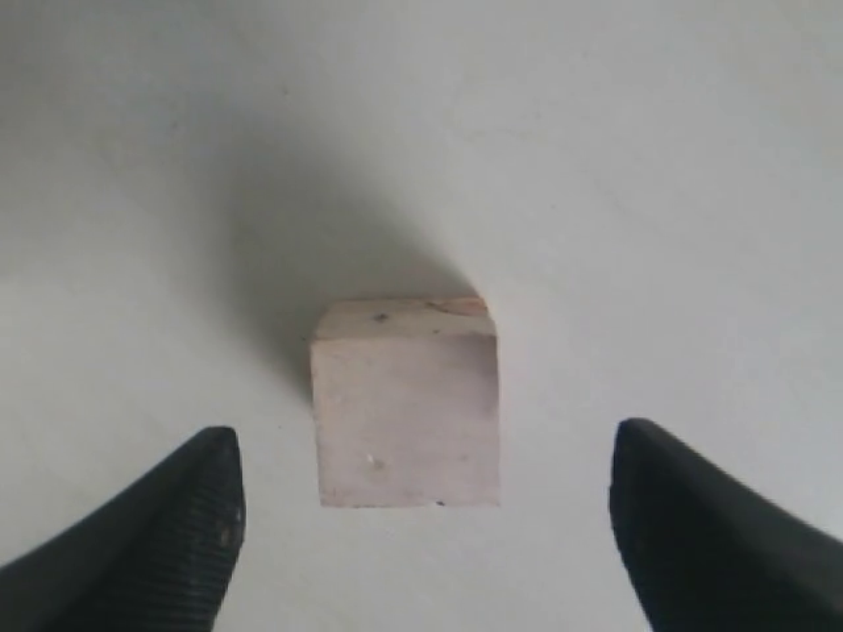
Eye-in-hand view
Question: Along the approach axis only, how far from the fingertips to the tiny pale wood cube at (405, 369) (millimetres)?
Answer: 22 millimeters

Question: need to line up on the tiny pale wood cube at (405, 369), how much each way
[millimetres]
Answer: left by 4 millimeters, up by 10 millimeters

